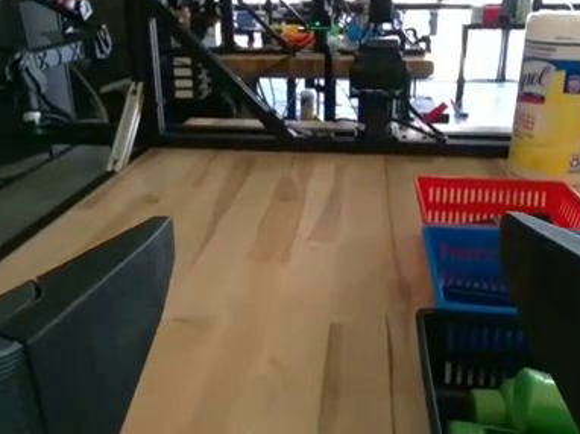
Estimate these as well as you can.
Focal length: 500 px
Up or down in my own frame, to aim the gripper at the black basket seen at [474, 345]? down
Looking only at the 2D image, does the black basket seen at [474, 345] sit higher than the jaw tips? no
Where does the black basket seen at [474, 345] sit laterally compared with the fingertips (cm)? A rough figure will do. right 10
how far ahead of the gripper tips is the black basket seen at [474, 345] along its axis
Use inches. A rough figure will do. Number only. 6
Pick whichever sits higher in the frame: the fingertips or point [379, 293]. the fingertips
